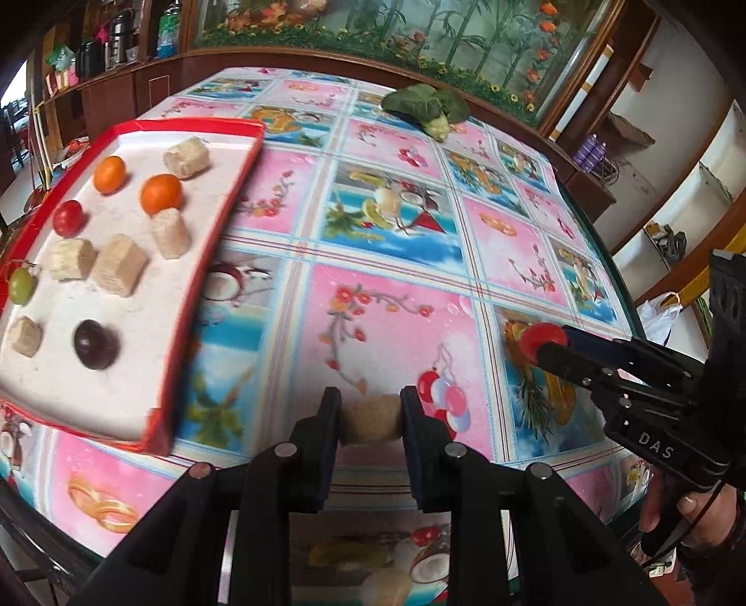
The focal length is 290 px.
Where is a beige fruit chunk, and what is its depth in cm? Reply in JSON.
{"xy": [369, 420], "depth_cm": 10.2}
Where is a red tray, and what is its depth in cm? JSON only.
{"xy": [212, 243], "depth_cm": 14.5}
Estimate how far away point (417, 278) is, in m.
0.207
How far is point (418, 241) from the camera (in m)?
0.229
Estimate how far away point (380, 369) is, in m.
0.162
